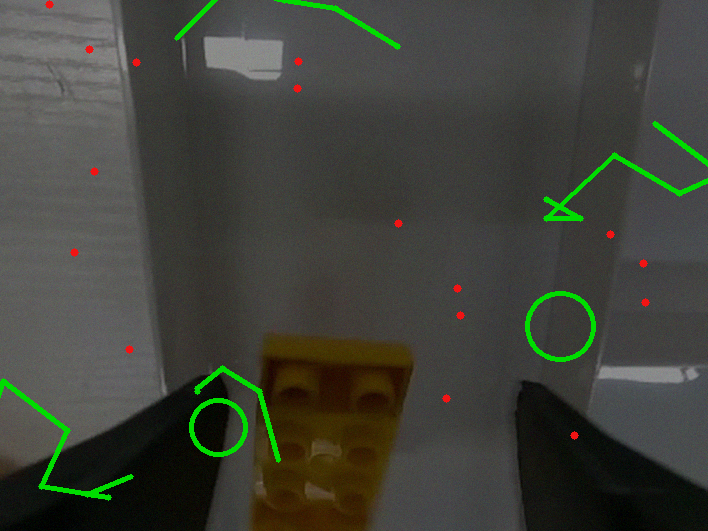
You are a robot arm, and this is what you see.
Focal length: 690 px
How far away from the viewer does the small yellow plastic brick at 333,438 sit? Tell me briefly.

Somewhere near 15.0 cm.

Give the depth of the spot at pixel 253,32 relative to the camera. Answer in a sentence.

Its depth is about 17.2 cm.

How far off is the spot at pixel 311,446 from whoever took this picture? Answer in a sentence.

I'd say 15.2 cm.

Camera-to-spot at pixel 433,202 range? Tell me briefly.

Maybe 18.7 cm.

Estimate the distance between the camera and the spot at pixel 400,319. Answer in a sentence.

I'd estimate 19.8 cm.

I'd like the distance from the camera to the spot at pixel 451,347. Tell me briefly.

Depth: 20.1 cm.

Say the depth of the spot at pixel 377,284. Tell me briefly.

19.4 cm.

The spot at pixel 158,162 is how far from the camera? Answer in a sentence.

That's 18.0 cm.

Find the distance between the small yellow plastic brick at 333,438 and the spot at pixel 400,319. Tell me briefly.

Looks like 5.6 cm.

